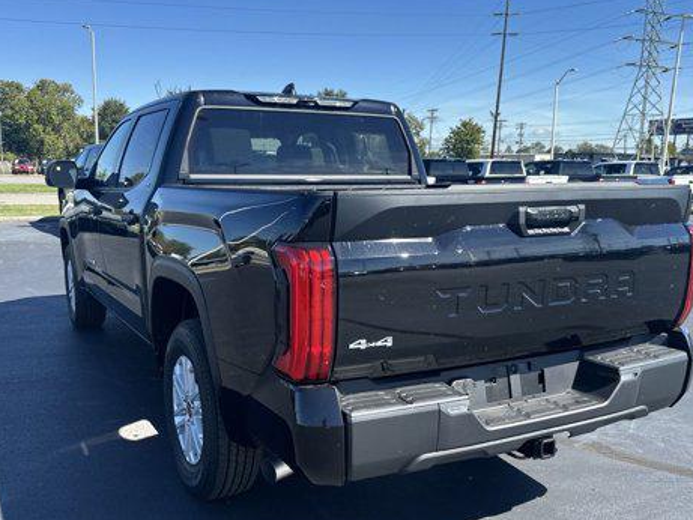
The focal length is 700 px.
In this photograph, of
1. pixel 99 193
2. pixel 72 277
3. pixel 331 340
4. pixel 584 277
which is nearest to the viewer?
pixel 331 340

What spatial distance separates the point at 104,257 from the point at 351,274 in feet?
10.9

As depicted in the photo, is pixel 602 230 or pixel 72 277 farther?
pixel 72 277

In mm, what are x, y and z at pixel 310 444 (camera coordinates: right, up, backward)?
(-126, -642, -2407)

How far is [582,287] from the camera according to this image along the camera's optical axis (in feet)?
9.60

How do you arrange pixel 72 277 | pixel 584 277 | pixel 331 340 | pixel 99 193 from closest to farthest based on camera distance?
pixel 331 340 → pixel 584 277 → pixel 99 193 → pixel 72 277

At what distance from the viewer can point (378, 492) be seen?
142 inches

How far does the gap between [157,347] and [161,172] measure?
1007mm

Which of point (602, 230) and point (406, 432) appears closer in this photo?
point (406, 432)

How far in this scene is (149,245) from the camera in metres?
3.87

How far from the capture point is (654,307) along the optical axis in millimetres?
3236

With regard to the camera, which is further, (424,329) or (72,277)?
(72,277)

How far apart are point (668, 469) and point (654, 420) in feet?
2.58

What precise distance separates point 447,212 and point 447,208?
0.02m

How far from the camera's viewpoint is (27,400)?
4803 mm

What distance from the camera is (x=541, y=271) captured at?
2.79 metres

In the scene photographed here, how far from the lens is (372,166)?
192 inches

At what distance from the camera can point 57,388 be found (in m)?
5.05

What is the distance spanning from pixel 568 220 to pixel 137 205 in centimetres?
251

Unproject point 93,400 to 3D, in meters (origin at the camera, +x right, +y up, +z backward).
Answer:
(-1.78, -0.99, -4.84)

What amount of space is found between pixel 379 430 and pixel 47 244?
41.2ft

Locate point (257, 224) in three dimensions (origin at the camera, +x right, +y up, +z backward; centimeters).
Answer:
(-33, 13, -260)

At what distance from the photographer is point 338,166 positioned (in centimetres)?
466
